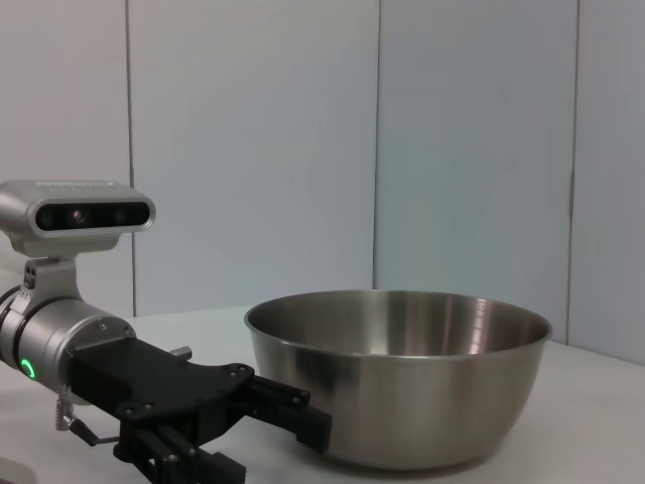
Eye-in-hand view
Can the camera see the counter right now? Yes or no?
=> Yes
